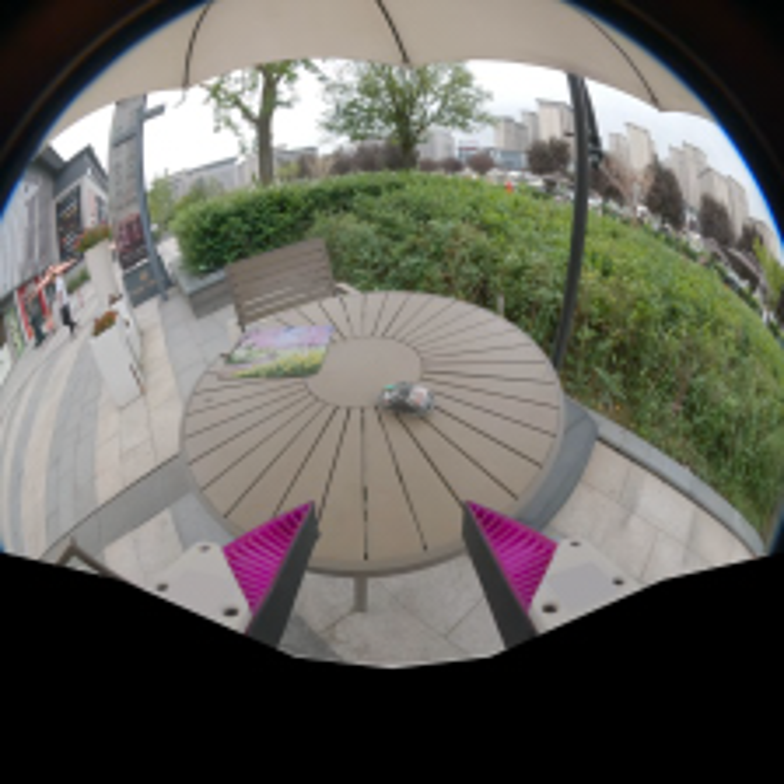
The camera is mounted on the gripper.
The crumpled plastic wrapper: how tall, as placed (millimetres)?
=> 36
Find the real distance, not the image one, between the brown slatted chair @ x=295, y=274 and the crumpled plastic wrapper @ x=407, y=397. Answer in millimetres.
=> 1080
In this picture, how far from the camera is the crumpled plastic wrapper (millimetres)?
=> 534
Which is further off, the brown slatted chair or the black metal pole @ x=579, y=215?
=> brown slatted chair
